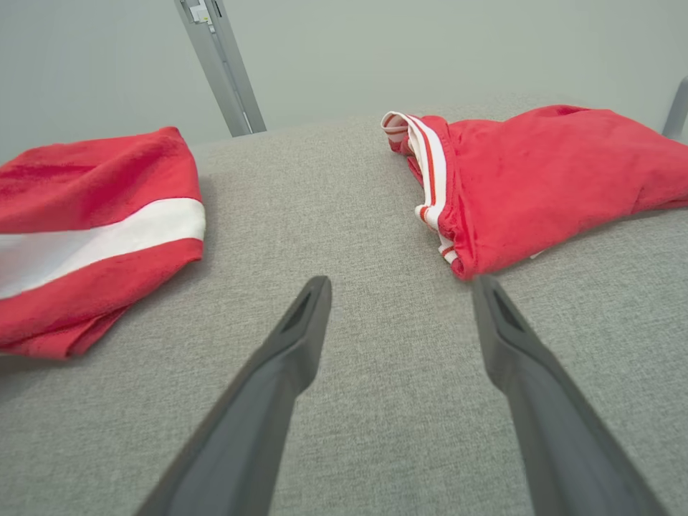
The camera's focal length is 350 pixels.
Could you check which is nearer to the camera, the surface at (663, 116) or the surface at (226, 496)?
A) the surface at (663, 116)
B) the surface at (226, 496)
B

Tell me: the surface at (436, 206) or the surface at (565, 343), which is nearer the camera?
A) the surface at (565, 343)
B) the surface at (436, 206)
A

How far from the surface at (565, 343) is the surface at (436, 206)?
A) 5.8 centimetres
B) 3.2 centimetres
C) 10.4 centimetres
C

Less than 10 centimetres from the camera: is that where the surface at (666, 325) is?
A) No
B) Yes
A

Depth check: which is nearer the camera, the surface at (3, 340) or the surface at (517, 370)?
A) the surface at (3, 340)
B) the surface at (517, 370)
B

